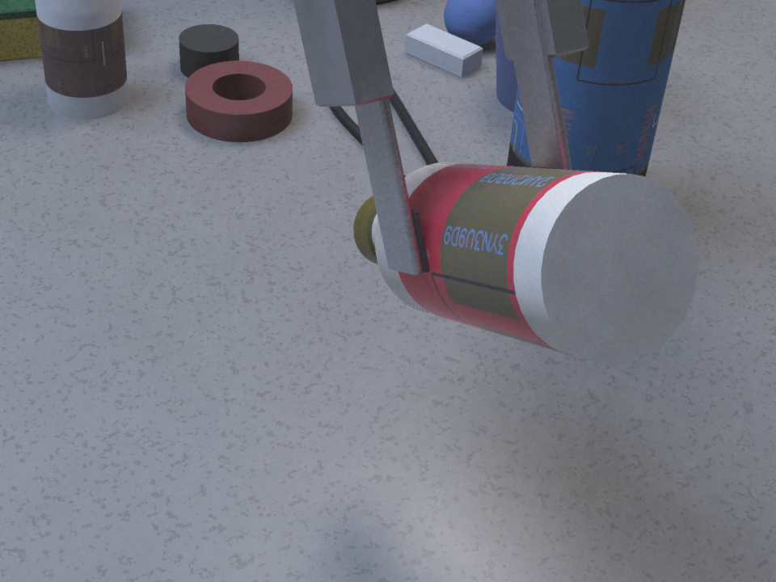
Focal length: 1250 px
* **the point at (354, 131) range from camera:** 75 centimetres
* **the bottle at (547, 256) or the block at (444, 50) in front:** the bottle
* **distance camera to the cap at (206, 47):** 78 centimetres
* **nearer the camera, the point at (664, 502) or the point at (600, 243):** the point at (600, 243)
